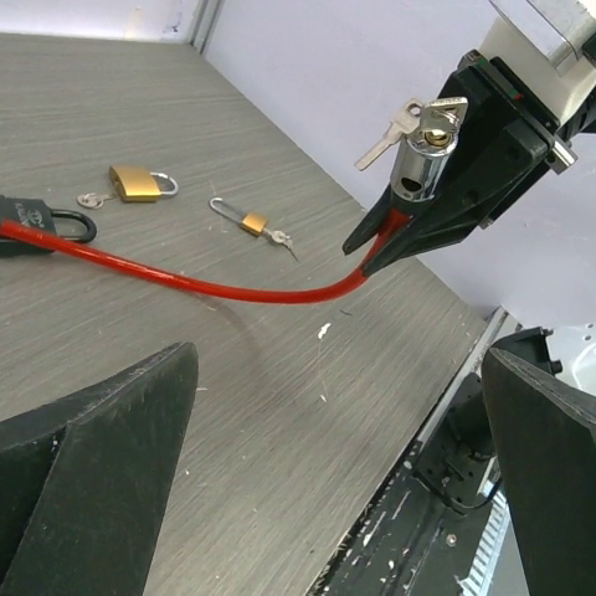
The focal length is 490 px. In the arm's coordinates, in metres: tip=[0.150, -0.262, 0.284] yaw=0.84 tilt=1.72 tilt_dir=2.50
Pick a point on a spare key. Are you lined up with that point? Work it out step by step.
Spare key: at (401, 123)
Going straight down, the gripper lands: below the picture
Gap right in the picture ≈ 0.008 m
Gap up in the picture ≈ 0.109 m
Picture right, in the arm's axes = (cos(yaw), sin(yaw)) = (cos(0.84), sin(0.84)) = (0.667, 0.745)
Picture up, in the arm's axes = (-sin(yaw), cos(yaw)) = (-0.745, 0.667)
Move = gap right · picture right + gap up · picture up = 0.008 · (0.667, 0.745) + 0.109 · (-0.745, 0.667) = (-0.076, 0.079) m
Target = tip + move = (0.150, -0.262) + (-0.076, 0.079) = (0.074, -0.183) m
Distance to move = √((-0.076)² + 0.079²) = 0.110 m
Lined up (within 0.02 m)? 0.110 ≥ 0.02, so no
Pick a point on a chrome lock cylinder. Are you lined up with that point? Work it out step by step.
Chrome lock cylinder: at (419, 168)
Going straight down, the gripper lands: below the picture
Gap right in the picture ≈ 0.026 m
Gap up in the picture ≈ 0.106 m
Picture right, in the arm's axes = (cos(yaw), sin(yaw)) = (cos(0.84), sin(0.84)) = (0.667, 0.745)
Picture up, in the arm's axes = (-sin(yaw), cos(yaw)) = (-0.745, 0.667)
Move = gap right · picture right + gap up · picture up = 0.026 · (0.667, 0.745) + 0.106 · (-0.745, 0.667) = (-0.062, 0.090) m
Target = tip + move = (0.150, -0.262) + (-0.062, 0.090) = (0.088, -0.172) m
Distance to move = √((-0.062)² + 0.090²) = 0.109 m
Lined up (within 0.02 m)? 0.109 ≥ 0.02, so no
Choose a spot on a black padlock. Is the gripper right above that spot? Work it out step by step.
Black padlock: at (22, 212)
Going straight down, the gripper lands: below the picture
Gap right in the picture ≈ -0.190 m
Gap up in the picture ≈ 0.262 m
Picture right, in the arm's axes = (cos(yaw), sin(yaw)) = (cos(0.84), sin(0.84)) = (0.667, 0.745)
Picture up, in the arm's axes = (-sin(yaw), cos(yaw)) = (-0.745, 0.667)
Move = gap right · picture right + gap up · picture up = -0.190 · (0.667, 0.745) + 0.262 · (-0.745, 0.667) = (-0.322, 0.033) m
Target = tip + move = (0.150, -0.262) + (-0.322, 0.033) = (-0.172, -0.229) m
Distance to move = √((-0.322)² + 0.033²) = 0.324 m
Lined up (within 0.02 m)? 0.324 ≥ 0.02, so no
